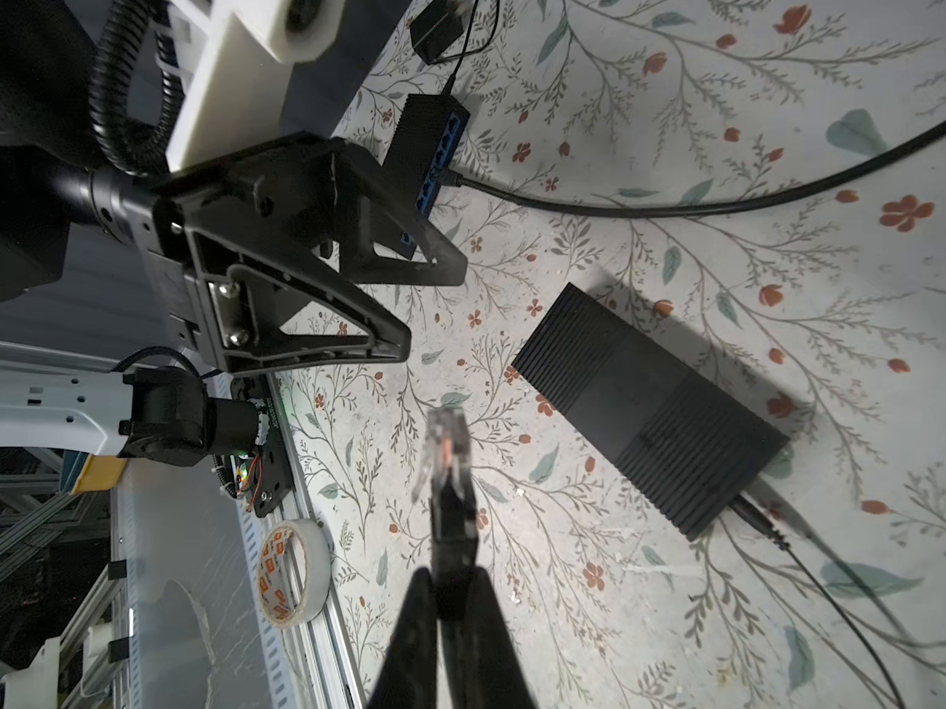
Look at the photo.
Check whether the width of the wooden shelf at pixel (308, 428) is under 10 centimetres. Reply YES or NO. I can't spot any wooden shelf.
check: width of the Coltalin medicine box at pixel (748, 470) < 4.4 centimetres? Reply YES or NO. This image doesn't seem to have a Coltalin medicine box in it.
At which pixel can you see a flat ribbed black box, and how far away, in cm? (649, 411), 22 centimetres
